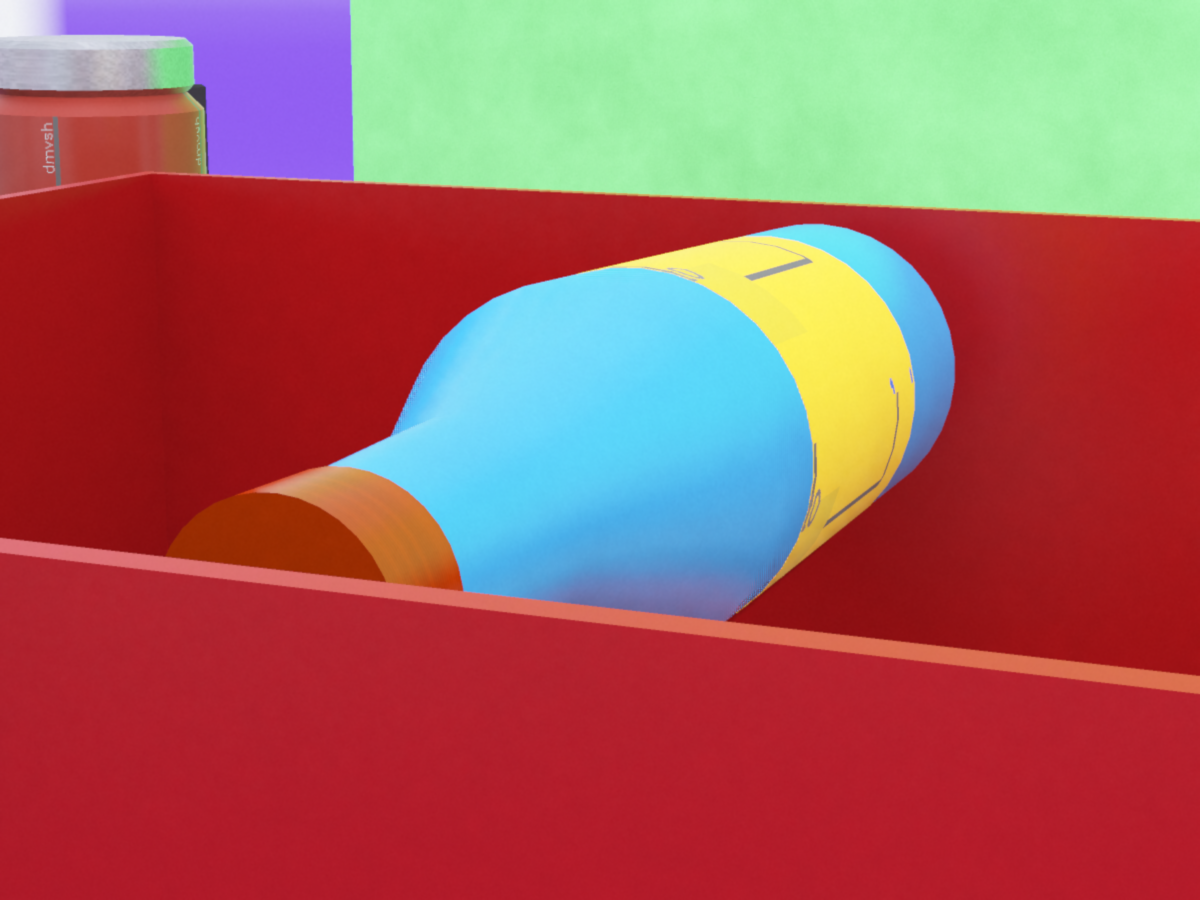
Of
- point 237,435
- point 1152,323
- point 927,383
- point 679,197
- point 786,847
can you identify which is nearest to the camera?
point 786,847

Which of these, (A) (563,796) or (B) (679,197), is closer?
(A) (563,796)

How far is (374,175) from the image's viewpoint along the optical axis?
1127 mm

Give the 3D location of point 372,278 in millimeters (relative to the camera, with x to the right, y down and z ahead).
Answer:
(-54, -41, 497)

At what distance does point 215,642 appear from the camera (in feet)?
0.59

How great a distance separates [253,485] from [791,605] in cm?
13.9

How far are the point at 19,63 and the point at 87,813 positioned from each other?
42.9 cm

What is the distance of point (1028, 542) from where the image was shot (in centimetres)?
45.6

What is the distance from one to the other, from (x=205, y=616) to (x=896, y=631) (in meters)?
0.31

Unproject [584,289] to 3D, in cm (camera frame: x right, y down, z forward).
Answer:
(-0.2, -2.3, 30.5)

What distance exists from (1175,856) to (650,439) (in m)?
0.14

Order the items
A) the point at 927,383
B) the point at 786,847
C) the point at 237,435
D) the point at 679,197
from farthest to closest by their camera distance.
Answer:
the point at 237,435
the point at 679,197
the point at 927,383
the point at 786,847

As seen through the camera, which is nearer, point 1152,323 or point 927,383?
point 927,383

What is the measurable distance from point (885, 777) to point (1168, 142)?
28.33 inches

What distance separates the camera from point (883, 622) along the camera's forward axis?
0.47m

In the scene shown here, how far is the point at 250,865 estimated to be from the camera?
0.18 metres

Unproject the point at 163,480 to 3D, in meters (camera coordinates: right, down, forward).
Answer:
(-0.110, 0.008, 0.528)

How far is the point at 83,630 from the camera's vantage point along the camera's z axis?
0.601 ft

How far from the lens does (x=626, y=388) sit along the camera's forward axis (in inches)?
11.28

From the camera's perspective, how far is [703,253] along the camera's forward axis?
35.8 cm

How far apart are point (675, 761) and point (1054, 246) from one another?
29.6cm

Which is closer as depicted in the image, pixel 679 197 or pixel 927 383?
pixel 927 383

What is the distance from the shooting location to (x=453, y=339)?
308 millimetres
